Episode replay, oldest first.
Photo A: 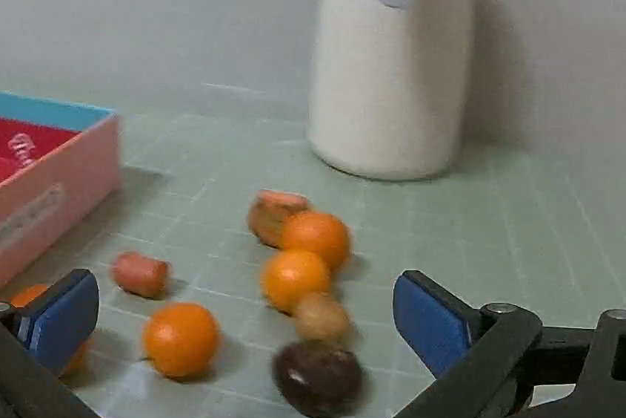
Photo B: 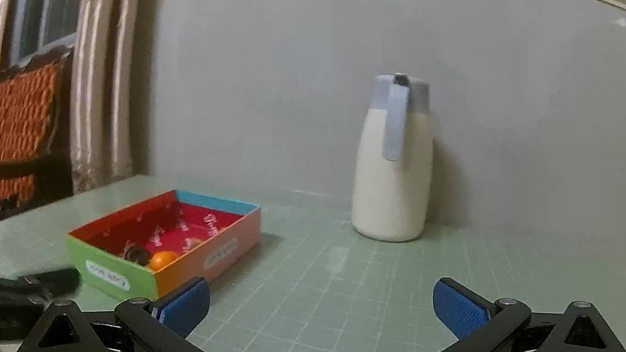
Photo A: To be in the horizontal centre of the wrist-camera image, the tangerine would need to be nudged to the right.
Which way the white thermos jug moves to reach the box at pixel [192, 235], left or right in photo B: left.
